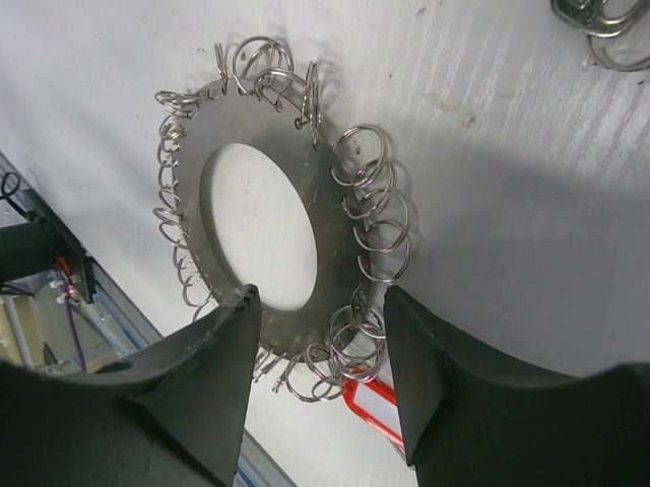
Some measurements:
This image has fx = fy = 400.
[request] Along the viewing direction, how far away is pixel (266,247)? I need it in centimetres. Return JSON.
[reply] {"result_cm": 19.7}
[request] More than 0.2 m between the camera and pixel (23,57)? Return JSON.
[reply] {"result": true}
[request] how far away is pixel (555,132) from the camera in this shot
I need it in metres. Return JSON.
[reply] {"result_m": 0.100}
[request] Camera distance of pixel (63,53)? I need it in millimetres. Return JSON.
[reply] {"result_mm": 309}
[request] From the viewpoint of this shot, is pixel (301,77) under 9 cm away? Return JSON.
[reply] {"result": false}
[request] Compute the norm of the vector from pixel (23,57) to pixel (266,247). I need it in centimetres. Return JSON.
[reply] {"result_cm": 37.1}
